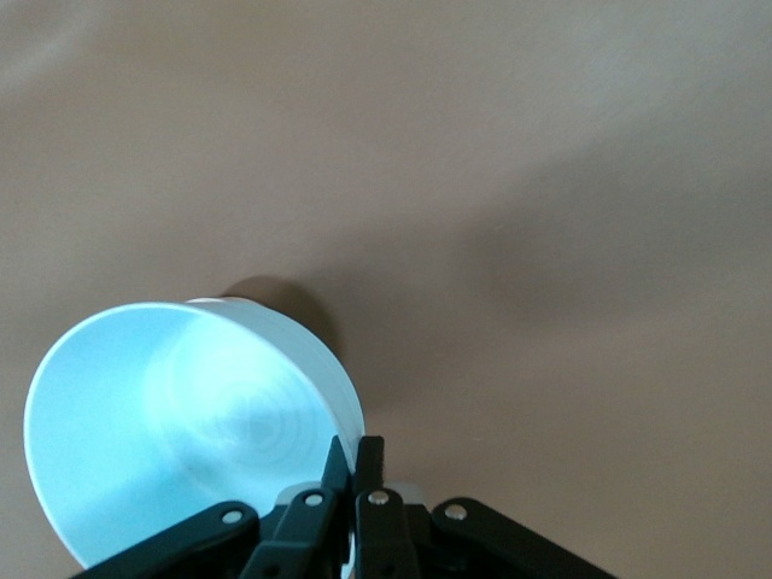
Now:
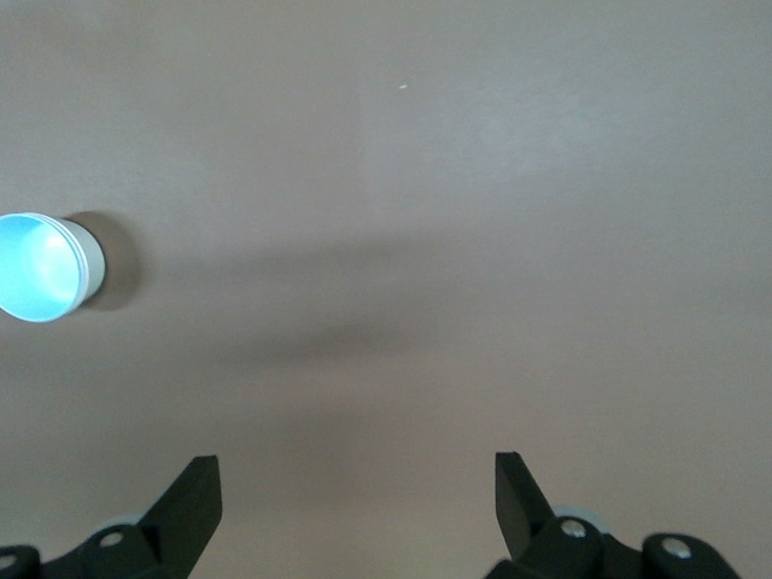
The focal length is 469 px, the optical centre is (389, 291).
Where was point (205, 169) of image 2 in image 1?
[396, 164]
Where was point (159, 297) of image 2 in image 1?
[371, 365]
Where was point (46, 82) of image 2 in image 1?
[160, 122]
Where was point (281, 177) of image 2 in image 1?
[516, 137]
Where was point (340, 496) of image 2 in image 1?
out of view
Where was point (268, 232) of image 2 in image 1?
[513, 227]
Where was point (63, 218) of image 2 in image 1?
[224, 296]
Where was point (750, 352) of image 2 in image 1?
out of view
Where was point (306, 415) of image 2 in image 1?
[631, 484]
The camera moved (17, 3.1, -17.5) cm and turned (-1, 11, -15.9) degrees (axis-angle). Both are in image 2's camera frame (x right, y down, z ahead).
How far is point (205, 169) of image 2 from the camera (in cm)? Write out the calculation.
Match in image 1: (396, 164)
Lens distortion: small
Corrected for the turn = (396, 164) rotated by (1, -11, 15.9) degrees = (343, 148)
Disparity in x = 343 − 205 = 138 px
Pixels from centre = 343 − 389 = -46 px
Depth = (focal length × move right − pixels from centre × move ahead) ÷ disparity = (469 × 17 − (-46) × (-17.5)) ÷ 138 = (7973 − 805) ÷ 138 = 7168 ÷ 138 = 51.9 cm
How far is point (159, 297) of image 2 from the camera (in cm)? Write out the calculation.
Match in image 1: (371, 365)
Lens distortion: small
Corrected for the turn = (371, 365) rotated by (1, -11, 15.9) degrees = (261, 338)
Disparity in x = 261 − 159 = 102 px
Pixels from centre = 261 − 389 = -128 px
Depth = (focal length × move right − pixels from centre × move ahead) ÷ disparity = (469 × 17 − (-128) × (-17.5)) ÷ 102 = (7973 − 2240) ÷ 102 = 5733 ÷ 102 = 56.2 cm
